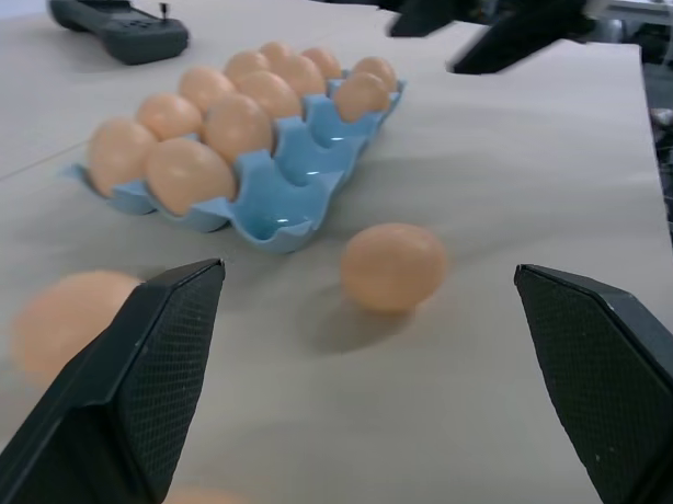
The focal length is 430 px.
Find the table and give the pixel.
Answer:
(538, 148)

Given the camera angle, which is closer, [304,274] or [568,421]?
[568,421]

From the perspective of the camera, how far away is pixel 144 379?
0.062 m

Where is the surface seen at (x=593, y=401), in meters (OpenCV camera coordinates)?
(0.044, 0.025, 0.072)

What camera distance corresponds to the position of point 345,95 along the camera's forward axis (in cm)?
31.5

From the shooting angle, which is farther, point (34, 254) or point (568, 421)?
point (34, 254)

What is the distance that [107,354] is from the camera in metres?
0.061

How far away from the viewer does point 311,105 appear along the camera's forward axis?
29.9cm

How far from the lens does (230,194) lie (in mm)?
223

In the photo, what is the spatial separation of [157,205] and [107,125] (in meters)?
0.058

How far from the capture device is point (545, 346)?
0.089m

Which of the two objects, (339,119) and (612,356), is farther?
(339,119)

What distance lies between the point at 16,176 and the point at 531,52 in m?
0.320

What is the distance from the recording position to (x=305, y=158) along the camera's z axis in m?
0.262

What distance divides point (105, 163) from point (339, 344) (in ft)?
0.511

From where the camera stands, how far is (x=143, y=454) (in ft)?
0.205

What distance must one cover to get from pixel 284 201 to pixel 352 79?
0.136 m

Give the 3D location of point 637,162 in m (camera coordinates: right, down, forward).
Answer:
(0.237, -0.071, 0.334)
